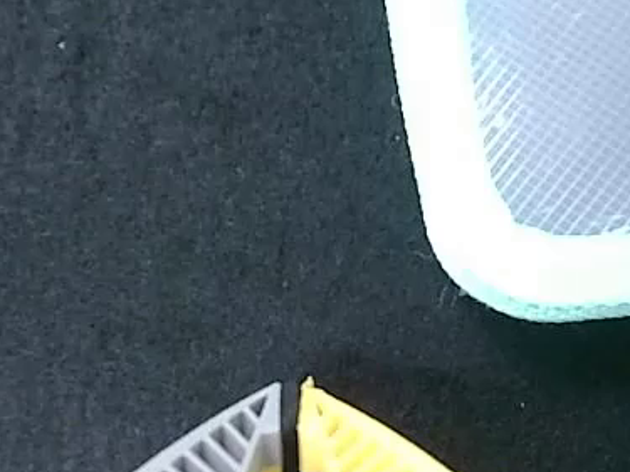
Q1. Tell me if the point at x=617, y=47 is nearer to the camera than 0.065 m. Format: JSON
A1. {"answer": false}

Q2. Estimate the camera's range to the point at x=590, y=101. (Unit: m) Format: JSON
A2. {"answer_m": 0.144}

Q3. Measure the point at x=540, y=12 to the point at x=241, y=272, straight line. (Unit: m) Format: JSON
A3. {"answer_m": 0.074}

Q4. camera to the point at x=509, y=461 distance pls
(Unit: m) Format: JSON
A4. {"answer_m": 0.132}

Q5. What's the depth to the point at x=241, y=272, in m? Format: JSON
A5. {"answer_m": 0.137}

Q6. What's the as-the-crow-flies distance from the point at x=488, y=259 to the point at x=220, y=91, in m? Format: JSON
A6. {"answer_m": 0.058}

